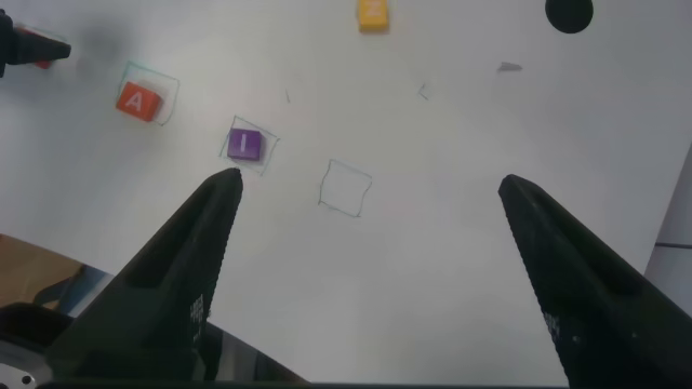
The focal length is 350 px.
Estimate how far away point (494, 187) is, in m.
0.39
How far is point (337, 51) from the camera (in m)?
0.38
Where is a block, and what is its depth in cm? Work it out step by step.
Pixel: (137, 102)
Endpoints: (132, 115), (145, 89)
Size in the image = √((145 − 132)² + (115 − 89)²) = 29 px
True size ≈ 2.9 cm
Depth = focal length × true size / size in the image = 350 × 2.9 / 29 = 35.0 cm
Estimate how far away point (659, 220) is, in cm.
41.0
